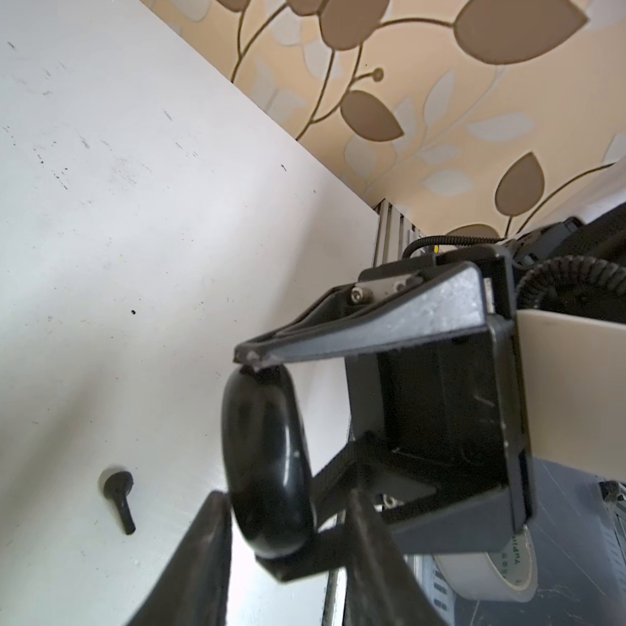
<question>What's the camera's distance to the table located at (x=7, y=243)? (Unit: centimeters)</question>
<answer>24.0</answer>
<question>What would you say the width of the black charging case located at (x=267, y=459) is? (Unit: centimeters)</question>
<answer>2.1</answer>
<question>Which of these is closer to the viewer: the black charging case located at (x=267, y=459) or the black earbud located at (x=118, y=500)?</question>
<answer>black charging case</answer>
